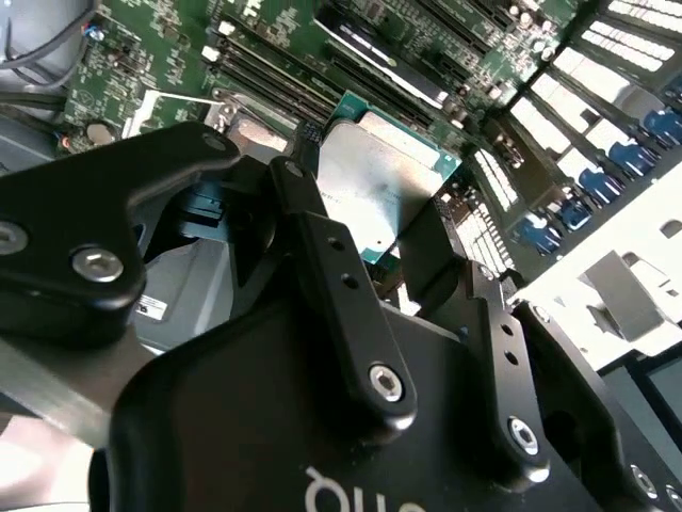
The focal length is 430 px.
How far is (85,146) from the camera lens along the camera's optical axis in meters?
0.344

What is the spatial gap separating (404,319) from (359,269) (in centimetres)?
1.6

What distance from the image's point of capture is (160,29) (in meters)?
0.290

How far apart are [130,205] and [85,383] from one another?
0.032 meters

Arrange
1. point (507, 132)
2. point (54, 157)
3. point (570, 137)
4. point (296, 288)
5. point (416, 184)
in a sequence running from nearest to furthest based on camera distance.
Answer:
point (296, 288), point (416, 184), point (570, 137), point (507, 132), point (54, 157)

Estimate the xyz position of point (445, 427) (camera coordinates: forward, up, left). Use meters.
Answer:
(0.076, -0.031, -0.019)

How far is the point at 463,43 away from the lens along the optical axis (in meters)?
0.291

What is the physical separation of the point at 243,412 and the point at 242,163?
7.5 cm

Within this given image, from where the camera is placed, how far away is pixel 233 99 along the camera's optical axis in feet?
1.032

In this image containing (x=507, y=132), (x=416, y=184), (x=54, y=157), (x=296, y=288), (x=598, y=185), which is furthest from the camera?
(x=54, y=157)

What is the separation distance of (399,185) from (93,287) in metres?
0.111

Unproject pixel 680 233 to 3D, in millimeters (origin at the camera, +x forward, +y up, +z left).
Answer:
(397, 20, -325)

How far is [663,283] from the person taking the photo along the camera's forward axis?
440mm

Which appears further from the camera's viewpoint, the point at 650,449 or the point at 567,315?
the point at 567,315

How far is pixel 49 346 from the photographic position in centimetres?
6.2

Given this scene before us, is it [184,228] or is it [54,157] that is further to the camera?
[54,157]

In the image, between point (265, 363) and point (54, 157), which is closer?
point (265, 363)

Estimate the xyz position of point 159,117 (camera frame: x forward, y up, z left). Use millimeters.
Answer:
(330, 107, 141)

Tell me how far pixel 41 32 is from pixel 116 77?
6.1cm

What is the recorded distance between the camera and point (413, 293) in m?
0.144

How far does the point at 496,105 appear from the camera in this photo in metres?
0.321

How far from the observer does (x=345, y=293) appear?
80 millimetres
